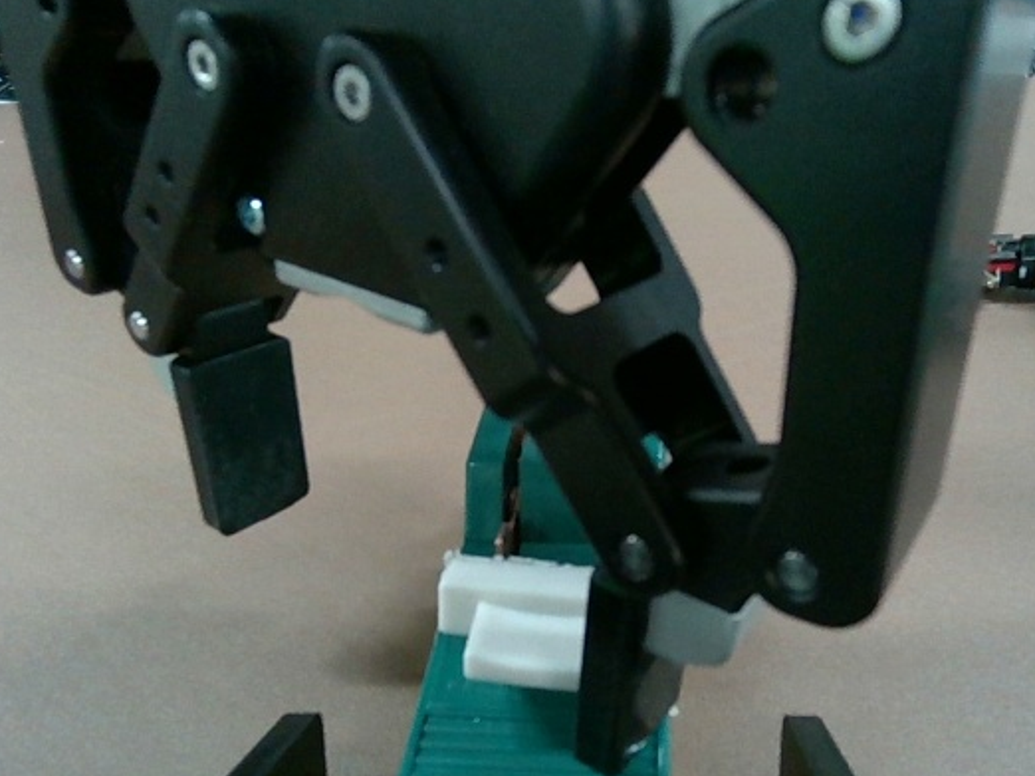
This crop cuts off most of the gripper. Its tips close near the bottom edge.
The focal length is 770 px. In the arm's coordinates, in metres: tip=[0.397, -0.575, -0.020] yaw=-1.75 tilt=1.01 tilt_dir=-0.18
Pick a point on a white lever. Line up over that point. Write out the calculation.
White lever: at (524, 622)
Going straight down, the gripper lands at: (550, 761)
Offset right in the image ≈ 0.000 m
Offset up in the image ≈ -0.010 m (as if seen from straight overhead; perspective puts the point's pixel above the landing spot)
Image right, in the arm's axes = (cos(yaw), sin(yaw)) = (cos(-1.75), sin(-1.75)) = (-0.178, -0.984)
Image up, in the arm's axes = (-sin(yaw), cos(yaw)) = (0.984, -0.178)
Move = offset right × image right + offset up × image up = 0.000 × (-0.178, -0.984) + (-0.010) × (0.984, -0.178) = (-0.010, 0.002) m
Goal = tip + move = (0.397, -0.575) + (-0.010, 0.002) = (0.387, -0.573) m
Distance to move = √((-0.010)² + 0.002²) = 0.010 m
Already lined up (within 0.02 m)? 0.010 < 0.02, so yes
